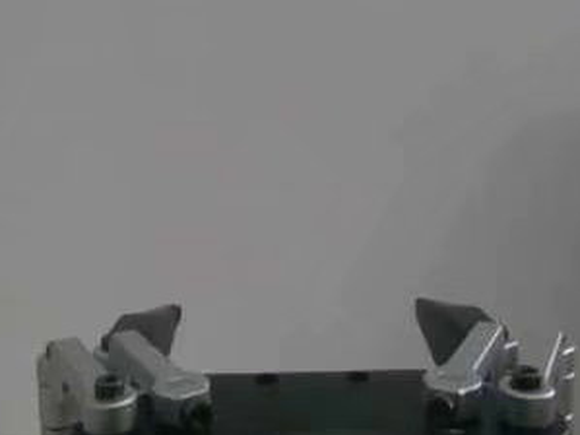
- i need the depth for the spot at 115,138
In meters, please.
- It's roughly 0.559 meters from the lens.
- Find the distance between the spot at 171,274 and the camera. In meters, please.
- The camera is 0.570 meters from the spot at 171,274.
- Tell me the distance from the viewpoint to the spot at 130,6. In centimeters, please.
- It's about 56.0 centimeters away.
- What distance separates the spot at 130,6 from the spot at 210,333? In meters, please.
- Straight line: 0.299 meters.
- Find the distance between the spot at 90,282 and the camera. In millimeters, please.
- It's 558 millimeters away.
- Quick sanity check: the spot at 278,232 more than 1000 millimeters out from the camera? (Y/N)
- N.
